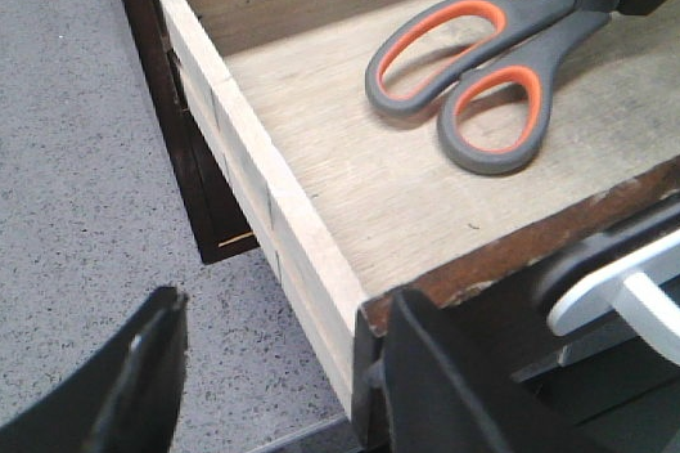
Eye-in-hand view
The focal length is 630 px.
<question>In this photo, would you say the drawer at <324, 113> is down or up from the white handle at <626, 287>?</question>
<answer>Up</answer>
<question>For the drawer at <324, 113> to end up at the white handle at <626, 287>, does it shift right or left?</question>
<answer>Right</answer>
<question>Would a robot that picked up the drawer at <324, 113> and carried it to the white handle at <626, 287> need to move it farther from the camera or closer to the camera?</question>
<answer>Closer</answer>
